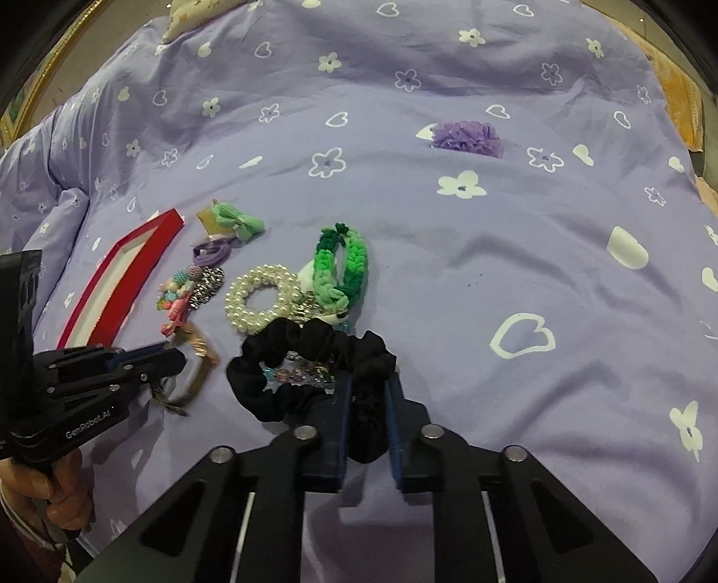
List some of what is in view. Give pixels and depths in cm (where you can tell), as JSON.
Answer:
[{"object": "black scrunchie", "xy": [287, 363]}, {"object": "purple flower", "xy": [469, 139], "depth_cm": 21.9}]

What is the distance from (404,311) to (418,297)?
0.49 inches

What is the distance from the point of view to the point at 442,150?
0.227 metres

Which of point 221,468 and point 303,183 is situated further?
point 303,183

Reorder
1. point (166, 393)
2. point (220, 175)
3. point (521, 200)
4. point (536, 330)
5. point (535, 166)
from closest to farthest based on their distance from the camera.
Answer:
point (536, 330) → point (166, 393) → point (521, 200) → point (535, 166) → point (220, 175)

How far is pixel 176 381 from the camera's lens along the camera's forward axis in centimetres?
15.8

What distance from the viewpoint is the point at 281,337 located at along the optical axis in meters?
0.127

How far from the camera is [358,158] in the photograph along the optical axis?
0.257m

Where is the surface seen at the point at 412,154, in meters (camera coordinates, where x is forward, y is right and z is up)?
(0.236, 0.046, 0.149)

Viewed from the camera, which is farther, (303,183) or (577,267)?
(303,183)

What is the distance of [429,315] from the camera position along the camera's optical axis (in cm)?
15.2

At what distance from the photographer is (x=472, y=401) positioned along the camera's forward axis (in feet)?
0.360

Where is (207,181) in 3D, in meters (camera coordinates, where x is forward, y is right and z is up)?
(0.342, -0.242, 0.195)

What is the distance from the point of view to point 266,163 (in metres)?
0.311

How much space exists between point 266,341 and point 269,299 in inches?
2.65

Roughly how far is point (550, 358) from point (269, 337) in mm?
130

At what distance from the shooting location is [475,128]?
220 mm

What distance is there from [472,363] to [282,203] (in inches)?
8.82
